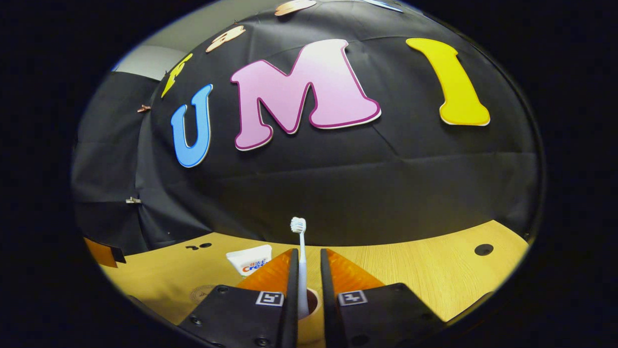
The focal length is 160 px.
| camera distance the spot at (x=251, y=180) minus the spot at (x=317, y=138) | 8 centimeters |
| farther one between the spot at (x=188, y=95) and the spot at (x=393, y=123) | the spot at (x=188, y=95) |
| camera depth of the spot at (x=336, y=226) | 37 centimeters |
